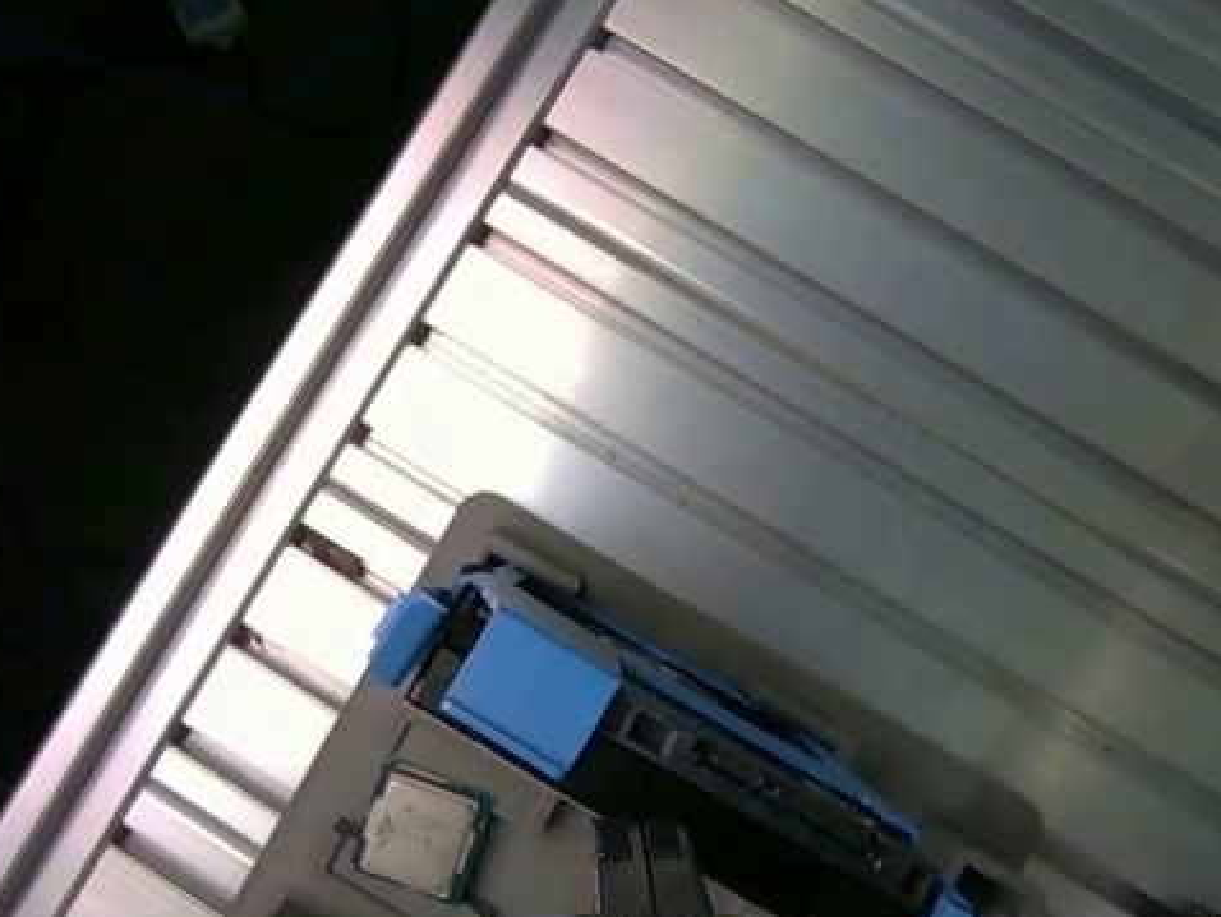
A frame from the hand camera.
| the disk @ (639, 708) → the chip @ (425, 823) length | 0.160 metres. |
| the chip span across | 0.035 metres. |
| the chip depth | 0.317 metres. |
